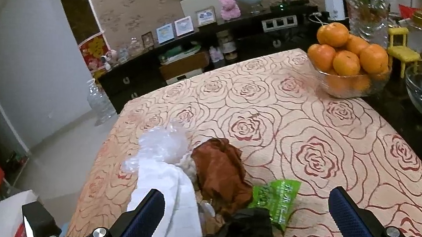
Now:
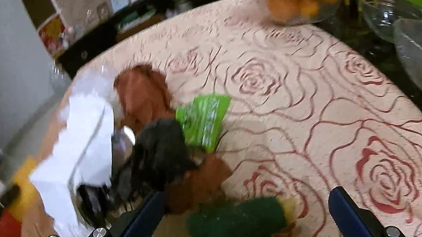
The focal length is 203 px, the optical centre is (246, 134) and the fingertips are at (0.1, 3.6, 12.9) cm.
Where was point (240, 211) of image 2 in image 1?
out of view
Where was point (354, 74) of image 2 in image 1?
[397, 159]
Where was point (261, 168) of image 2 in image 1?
out of view
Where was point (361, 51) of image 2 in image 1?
[402, 130]
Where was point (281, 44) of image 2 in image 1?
[337, 121]
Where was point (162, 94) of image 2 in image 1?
[238, 170]
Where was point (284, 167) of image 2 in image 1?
out of view
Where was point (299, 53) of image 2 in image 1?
[353, 135]
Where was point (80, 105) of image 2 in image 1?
[153, 169]
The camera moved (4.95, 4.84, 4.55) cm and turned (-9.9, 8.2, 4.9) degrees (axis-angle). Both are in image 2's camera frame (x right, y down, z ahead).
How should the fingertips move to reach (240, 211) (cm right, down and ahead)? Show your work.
Same point in image 1: out of view, so can't triangulate
Depth by eye ≈ 11.3 cm
Right of the camera ≈ -0.4 cm
Down from the camera ≈ 4.5 cm
Offset = (right, down, depth) - fingertips = (-0.4, 4.5, 11.3) - (0.1, 3.6, 12.9) = (-0.5, 0.9, -1.6) cm
Between the fingers? yes
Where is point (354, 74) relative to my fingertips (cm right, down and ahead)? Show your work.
Same point in image 1: (397, 159)
Lens distortion: too large to triangulate
Depth by eye ≈ 21.2 cm
Right of the camera ≈ 12.9 cm
Down from the camera ≈ -7.2 cm
Offset = (right, down, depth) - fingertips = (12.9, -7.2, 21.2) - (0.1, 3.6, 12.9) = (12.8, -10.8, 8.3) cm
Between the fingers? no
